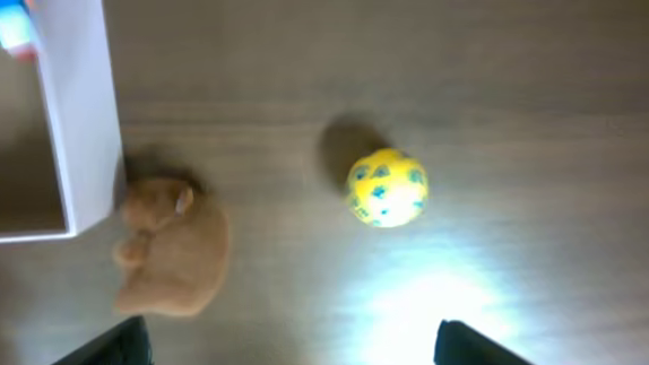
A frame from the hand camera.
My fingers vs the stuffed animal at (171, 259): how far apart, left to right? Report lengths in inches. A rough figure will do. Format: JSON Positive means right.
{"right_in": -4}

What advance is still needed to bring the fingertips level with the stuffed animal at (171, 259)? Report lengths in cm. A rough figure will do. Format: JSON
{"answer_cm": 16}

